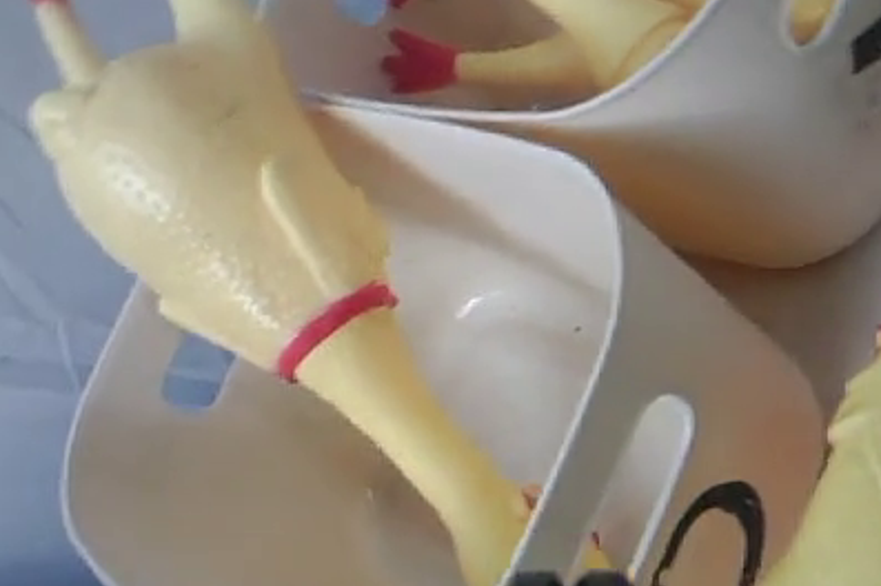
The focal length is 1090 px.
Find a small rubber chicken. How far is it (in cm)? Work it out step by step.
Position in the image: (180, 143)
Opposite edges: (160, 304), (356, 186)
Span in the image = √((356 - 160)² + (304 - 186)²) = 229 px
Physical span ≈ 8.0 cm
Depth = focal length · physical span / span in the image = 1090 · 8.0 / 229 = 38.1 cm
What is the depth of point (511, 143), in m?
0.32
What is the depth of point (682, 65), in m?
0.30
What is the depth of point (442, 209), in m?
0.44
